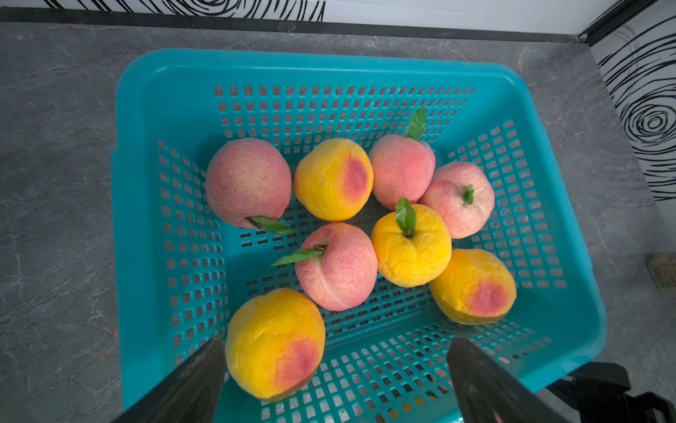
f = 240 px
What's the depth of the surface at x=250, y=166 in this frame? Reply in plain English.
The camera is 18.0 cm from the surface at x=250, y=166.
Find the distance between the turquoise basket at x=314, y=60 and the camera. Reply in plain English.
Depth: 18.1 cm.
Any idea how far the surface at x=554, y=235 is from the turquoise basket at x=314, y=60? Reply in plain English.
The distance is about 26.9 cm.
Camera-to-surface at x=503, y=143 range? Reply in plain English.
I'd estimate 26.1 cm.
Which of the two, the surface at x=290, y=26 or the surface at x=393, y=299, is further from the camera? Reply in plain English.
The surface at x=290, y=26.
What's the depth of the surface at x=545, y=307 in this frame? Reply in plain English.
Estimated at 23.5 cm.
